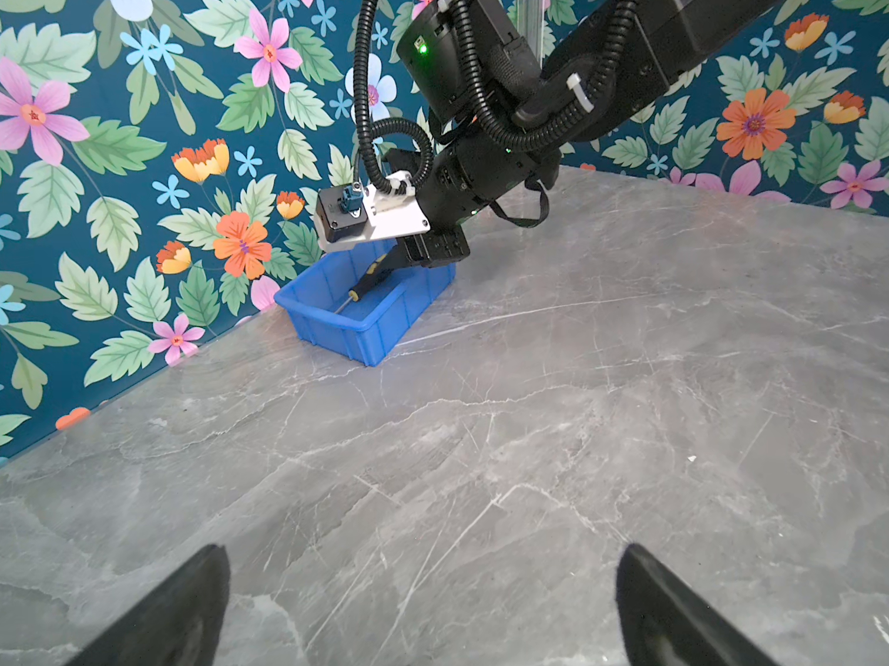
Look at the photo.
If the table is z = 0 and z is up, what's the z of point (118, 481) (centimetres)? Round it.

0

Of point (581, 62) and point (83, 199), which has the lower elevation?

point (83, 199)

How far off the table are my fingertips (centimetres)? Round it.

19

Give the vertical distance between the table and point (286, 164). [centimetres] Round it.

15

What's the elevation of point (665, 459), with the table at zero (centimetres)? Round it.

0

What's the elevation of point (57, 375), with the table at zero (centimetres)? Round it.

4

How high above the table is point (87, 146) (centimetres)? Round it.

23

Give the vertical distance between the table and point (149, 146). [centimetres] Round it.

21

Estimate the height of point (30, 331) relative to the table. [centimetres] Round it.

9

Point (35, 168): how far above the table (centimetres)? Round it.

22

